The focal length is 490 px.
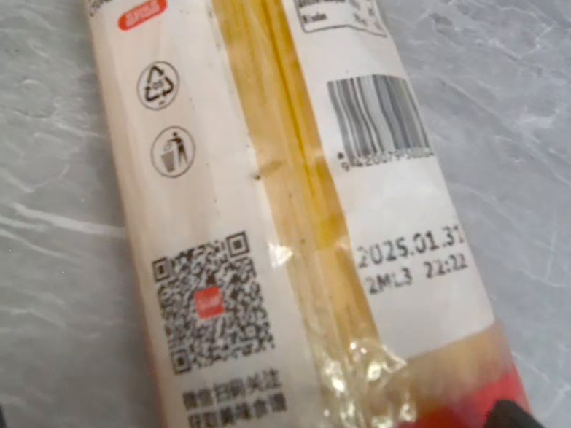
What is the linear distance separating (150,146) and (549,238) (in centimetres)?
12.2

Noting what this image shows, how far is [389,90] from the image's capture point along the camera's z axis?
0.120m

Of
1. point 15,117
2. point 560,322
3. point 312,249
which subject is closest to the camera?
point 312,249

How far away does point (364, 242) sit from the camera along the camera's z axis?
4.23 inches

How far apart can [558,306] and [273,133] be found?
103mm

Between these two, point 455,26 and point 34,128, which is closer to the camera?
point 34,128

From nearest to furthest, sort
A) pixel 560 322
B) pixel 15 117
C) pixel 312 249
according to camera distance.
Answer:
pixel 312 249 < pixel 15 117 < pixel 560 322

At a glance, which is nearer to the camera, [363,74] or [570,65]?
[363,74]

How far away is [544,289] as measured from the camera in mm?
154

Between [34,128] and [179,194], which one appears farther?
[34,128]

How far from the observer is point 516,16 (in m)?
0.170

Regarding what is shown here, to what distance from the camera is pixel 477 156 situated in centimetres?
15.7

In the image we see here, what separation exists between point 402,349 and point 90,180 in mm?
88

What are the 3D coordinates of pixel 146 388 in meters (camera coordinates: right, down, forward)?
(-0.035, 0.040, 0.127)

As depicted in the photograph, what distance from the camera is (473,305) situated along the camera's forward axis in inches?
4.45

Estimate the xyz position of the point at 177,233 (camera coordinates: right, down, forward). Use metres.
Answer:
(-0.024, 0.003, 0.108)

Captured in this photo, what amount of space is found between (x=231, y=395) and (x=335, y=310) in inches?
1.03

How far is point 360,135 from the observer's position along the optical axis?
0.113 meters

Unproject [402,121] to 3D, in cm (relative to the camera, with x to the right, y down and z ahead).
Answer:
(2.8, -2.2, 11.9)

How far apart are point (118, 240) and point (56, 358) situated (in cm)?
3.0

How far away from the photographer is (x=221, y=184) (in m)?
0.106

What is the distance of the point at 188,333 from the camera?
106mm
